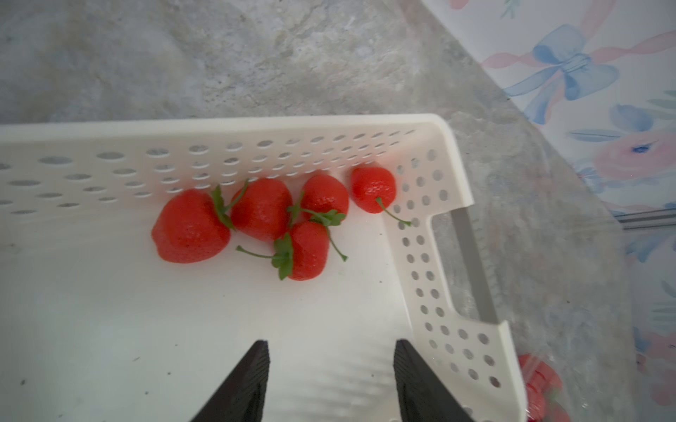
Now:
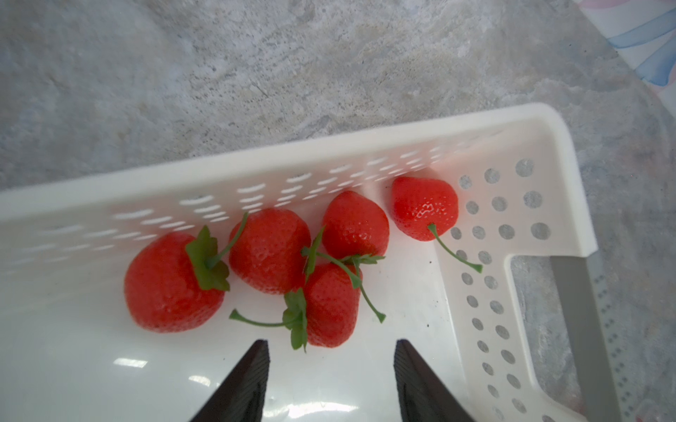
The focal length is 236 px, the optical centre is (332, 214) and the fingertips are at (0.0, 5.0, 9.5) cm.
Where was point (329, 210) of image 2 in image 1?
[305, 183]
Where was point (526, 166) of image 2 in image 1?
[432, 154]
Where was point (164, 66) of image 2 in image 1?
[183, 77]
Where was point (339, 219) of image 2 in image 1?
[313, 188]
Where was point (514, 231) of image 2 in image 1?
[430, 199]
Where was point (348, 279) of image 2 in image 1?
[320, 229]
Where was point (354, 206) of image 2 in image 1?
[324, 180]
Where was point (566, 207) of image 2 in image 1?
[453, 177]
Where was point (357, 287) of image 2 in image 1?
[327, 236]
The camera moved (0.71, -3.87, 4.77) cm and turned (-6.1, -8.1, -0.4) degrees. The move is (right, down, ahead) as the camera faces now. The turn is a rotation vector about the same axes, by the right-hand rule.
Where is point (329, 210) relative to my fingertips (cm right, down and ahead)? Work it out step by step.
Match in image 1: (305, 183)
Lens distortion: small
With the camera's turn undone = (305, 183) rotated by (6.1, 8.1, 0.4) degrees = (339, 157)
Parallax in y = 157 - 210 = -53 px
Pixels from centre = 157 - 214 = -57 px
Depth = (focal length * move down - pixels from centre * move ahead) / parallax = (236 * (-3.87) - (-57) * 4.77) / (-53) = (-913.32 - (-271.89)) / (-53) = -641.43 / (-53) = 12.1 cm
Right of the camera = (x - centre x) * depth / focal length = (329 - 332) * 12.1 / 236 = -0.2 cm
Down from the camera = (y - centre y) * depth / focal length = (210 - 214) * 12.1 / 236 = -0.2 cm
Offset = (right, down, depth) - fingertips = (-0.2, -0.2, 12.1) - (0.0, 5.0, 9.5) = (-0.2, -5.2, 2.6) cm
If I closed now, would that point be between the fingertips? no
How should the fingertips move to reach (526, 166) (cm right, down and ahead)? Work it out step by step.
Match in image 1: (432, 154)
Lens distortion: small
With the camera's turn undone = (432, 154) rotated by (6.1, 8.1, 0.4) degrees = (479, 121)
Parallax in x = 479 - 526 = -47 px
Pixels from centre = 479 - 332 = 147 px
Depth = (focal length * move right - pixels from centre * move ahead) / parallax = (236 * 0.71 - 147 * 4.77) / (-47) = (167.56 - 701.19) / (-47) = -533.63 / (-47) = 11.4 cm
Right of the camera = (x - centre x) * depth / focal length = (526 - 332) * 11.4 / 236 = 9.4 cm
Down from the camera = (y - centre y) * depth / focal length = (166 - 214) * 11.4 / 236 = -2.3 cm
Offset = (right, down, depth) - fingertips = (9.4, -2.3, 11.4) - (0.0, 5.0, 9.5) = (9.4, -7.3, 1.9) cm
If I closed now, would that point be between the fingertips? no
